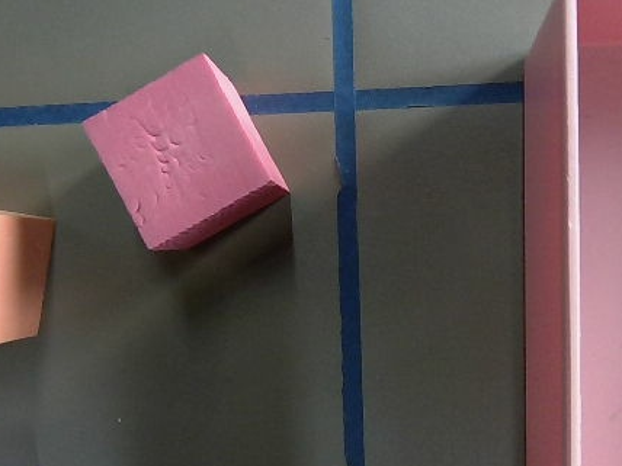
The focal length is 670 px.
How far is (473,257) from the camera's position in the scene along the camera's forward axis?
1.073 ft

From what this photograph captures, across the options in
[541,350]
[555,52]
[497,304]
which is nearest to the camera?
[555,52]

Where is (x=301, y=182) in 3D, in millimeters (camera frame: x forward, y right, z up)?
(336, -5, 25)

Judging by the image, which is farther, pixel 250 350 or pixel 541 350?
pixel 250 350

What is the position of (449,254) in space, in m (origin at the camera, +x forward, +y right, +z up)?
(0.328, 0.068, -0.011)

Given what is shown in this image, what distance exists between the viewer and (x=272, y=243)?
0.337m

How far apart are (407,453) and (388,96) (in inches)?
6.97

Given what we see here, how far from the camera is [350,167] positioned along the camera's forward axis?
334 mm

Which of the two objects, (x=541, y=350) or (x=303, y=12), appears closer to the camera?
(x=541, y=350)

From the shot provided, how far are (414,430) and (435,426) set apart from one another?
0.40 inches

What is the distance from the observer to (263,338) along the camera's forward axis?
0.336 metres

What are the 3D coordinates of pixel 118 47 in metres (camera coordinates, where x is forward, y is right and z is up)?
(0.346, -0.097, 0.094)

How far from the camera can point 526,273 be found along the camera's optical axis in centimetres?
31.9

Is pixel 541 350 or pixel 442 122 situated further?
pixel 442 122

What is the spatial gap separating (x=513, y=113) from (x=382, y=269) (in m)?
0.099

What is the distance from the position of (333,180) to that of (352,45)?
67 millimetres

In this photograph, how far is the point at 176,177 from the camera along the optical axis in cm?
28.3

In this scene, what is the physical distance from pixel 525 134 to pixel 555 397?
0.134 metres

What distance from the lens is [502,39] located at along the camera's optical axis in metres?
0.328

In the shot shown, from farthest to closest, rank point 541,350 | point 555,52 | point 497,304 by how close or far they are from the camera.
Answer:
point 497,304 > point 541,350 > point 555,52

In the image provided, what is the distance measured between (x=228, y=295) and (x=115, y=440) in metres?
0.095

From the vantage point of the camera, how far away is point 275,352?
1.102 ft

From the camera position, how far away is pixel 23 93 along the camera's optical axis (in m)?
0.351
